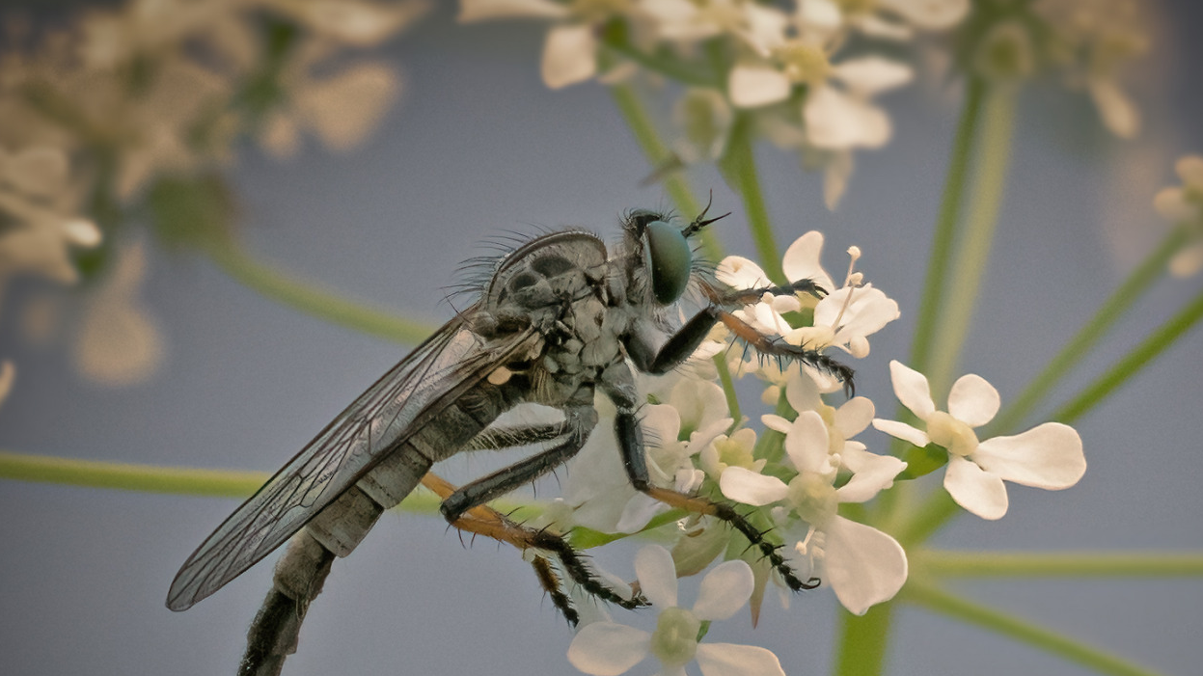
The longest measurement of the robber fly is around 0.015 m.
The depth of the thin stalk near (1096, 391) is 0.032 m.
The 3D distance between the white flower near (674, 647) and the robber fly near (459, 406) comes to 0.007 m.
